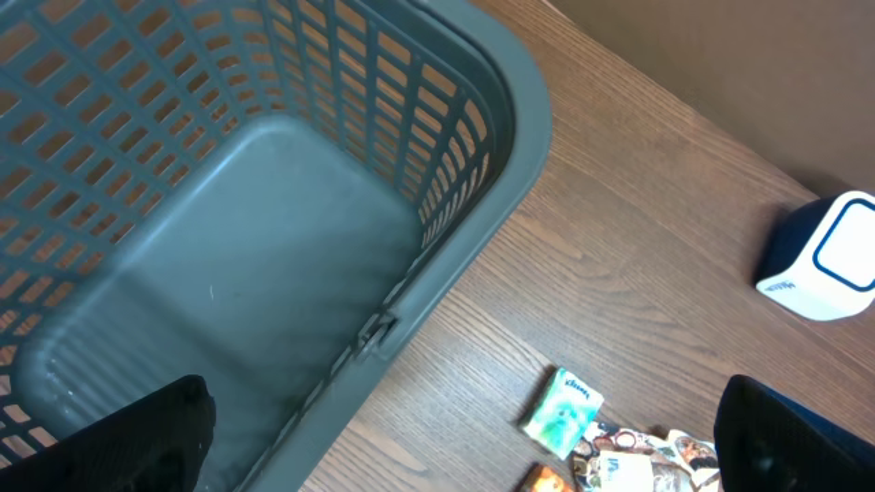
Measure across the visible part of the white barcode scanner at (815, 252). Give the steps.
Real size ≈ 13.2 cm
Edge pixels: (815, 201), (815, 319)
Size in pixels = 319 - 201 = 118 px
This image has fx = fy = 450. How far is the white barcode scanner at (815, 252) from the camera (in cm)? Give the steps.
Distance from the camera = focal length × real size / size in pixels = 450 × 13.2 / 118 = 50.3 cm
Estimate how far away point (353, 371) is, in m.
0.19
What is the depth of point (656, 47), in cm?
54.1
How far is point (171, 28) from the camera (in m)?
0.32
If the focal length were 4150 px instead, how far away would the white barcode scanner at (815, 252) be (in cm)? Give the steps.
Distance from the camera = focal length × real size / size in pixels = 4150 × 13.2 / 118 = 464.2 cm
